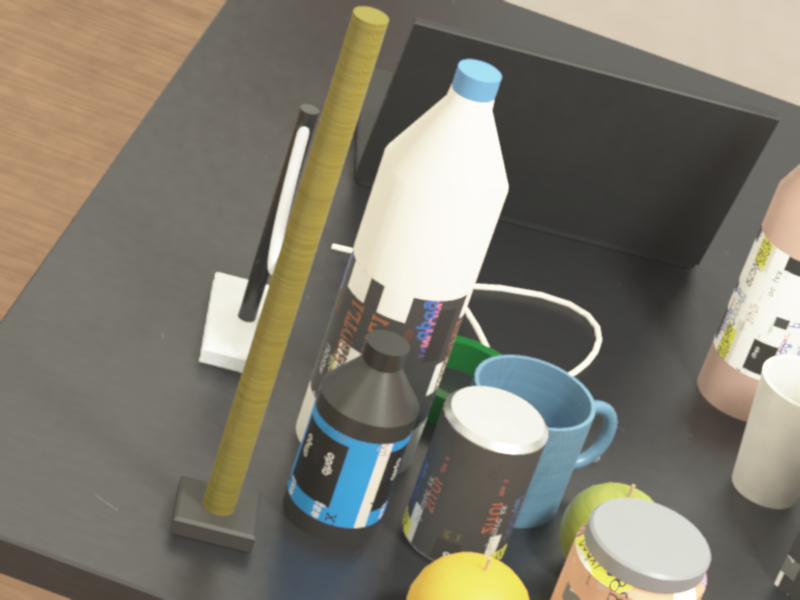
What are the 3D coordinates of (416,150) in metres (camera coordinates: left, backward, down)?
(-0.011, -1.735, -0.100)

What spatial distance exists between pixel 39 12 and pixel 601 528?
2786 mm

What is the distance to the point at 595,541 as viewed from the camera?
1.651 meters

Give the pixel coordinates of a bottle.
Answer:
[422, 240]

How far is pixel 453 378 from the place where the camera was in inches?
78.40

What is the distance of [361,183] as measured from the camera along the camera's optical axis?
2.204m

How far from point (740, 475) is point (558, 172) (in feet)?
1.113

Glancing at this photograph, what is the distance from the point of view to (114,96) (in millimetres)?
4108

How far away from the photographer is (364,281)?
1779 millimetres

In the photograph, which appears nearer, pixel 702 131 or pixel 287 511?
pixel 287 511

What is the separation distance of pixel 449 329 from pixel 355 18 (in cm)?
31.8

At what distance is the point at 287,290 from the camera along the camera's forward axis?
164.3 cm

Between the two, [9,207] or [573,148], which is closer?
[573,148]

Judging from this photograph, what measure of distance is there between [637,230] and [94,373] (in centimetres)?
56.4

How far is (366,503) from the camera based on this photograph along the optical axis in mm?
1757

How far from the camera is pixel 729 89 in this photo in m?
2.593

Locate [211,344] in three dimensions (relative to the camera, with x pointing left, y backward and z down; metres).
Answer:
(0.139, -1.907, 0.033)

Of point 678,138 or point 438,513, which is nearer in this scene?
point 438,513
